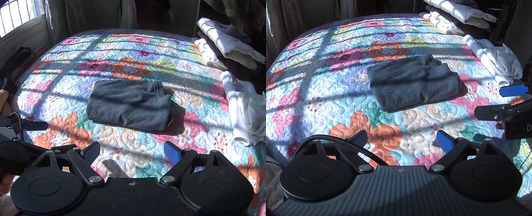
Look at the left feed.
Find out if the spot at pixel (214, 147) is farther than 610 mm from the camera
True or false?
false

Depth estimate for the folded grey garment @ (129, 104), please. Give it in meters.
0.345

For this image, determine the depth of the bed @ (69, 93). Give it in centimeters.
41.1

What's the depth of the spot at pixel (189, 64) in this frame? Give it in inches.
19.9

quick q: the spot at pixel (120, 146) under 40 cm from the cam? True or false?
true

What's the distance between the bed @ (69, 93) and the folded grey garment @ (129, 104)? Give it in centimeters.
23.7

